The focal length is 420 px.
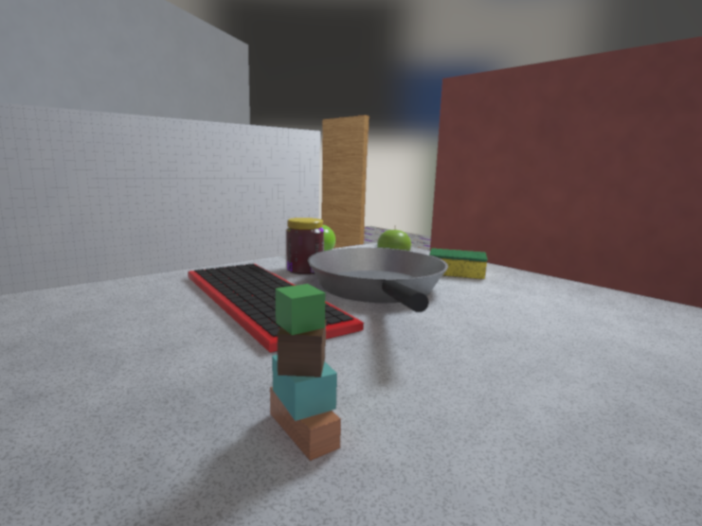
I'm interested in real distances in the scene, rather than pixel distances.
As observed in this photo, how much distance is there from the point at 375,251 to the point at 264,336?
410 millimetres

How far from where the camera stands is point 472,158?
118.2cm

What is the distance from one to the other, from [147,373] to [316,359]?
213mm

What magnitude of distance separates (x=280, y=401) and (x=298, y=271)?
1.542 ft

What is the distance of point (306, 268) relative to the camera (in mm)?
787

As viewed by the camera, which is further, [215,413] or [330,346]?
[330,346]

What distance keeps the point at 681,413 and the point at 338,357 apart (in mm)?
319

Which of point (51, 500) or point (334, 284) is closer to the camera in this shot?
point (51, 500)

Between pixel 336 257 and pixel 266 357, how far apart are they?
1.243 feet

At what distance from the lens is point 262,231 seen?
127.3 cm

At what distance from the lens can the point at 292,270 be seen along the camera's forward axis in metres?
0.793

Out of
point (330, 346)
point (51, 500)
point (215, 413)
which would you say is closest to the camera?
point (51, 500)

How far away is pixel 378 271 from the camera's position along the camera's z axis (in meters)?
0.820

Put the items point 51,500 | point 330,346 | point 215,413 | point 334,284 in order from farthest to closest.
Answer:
point 334,284 → point 330,346 → point 215,413 → point 51,500

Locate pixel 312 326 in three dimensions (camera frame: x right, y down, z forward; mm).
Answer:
(-29, 47, 305)

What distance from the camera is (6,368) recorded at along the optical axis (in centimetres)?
41.0

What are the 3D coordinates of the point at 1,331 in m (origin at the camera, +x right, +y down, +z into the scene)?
(-0.422, 0.083, 0.496)

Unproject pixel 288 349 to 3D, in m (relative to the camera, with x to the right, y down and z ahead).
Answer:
(-0.045, 0.062, 0.300)

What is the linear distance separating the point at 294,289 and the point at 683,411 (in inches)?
14.39

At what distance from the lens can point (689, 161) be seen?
833 millimetres

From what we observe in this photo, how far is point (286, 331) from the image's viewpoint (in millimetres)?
303

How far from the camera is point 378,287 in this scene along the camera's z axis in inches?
24.59
